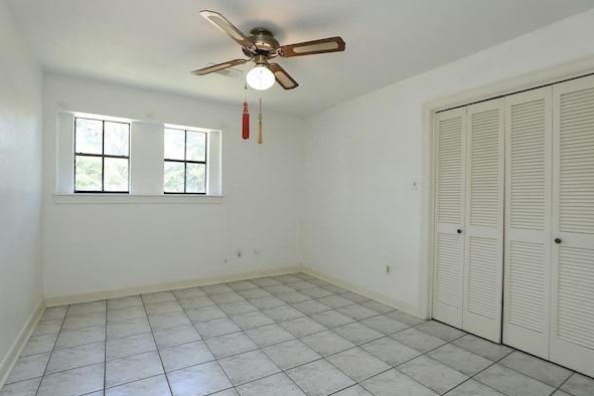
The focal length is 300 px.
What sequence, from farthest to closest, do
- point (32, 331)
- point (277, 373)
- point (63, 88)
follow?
1. point (63, 88)
2. point (32, 331)
3. point (277, 373)

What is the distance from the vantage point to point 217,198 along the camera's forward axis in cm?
443

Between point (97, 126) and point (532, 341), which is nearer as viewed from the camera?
point (532, 341)

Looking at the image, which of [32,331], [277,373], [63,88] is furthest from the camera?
[63,88]

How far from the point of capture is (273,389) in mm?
2004

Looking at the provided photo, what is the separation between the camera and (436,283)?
10.7 feet

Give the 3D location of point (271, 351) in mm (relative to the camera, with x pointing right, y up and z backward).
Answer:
(-216, -1278, -2504)

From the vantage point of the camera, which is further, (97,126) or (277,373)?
(97,126)

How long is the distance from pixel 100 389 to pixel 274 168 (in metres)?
3.62

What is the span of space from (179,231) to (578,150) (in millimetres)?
4236

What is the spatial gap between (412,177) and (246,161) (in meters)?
2.47

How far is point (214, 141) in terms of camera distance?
14.8ft

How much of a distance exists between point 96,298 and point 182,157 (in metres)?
2.09

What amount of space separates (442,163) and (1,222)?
3784 millimetres

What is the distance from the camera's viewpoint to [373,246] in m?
3.90

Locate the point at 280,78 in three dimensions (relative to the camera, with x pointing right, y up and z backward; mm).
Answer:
(-149, 1050, -2645)

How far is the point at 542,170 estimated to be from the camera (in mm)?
2496

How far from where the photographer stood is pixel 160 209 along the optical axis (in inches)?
158

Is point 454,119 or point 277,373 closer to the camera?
point 277,373

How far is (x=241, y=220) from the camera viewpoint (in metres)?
4.65

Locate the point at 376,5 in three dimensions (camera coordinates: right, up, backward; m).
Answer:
(0.55, 1.35, -2.12)

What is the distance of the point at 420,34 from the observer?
98.5 inches

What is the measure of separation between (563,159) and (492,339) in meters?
1.63
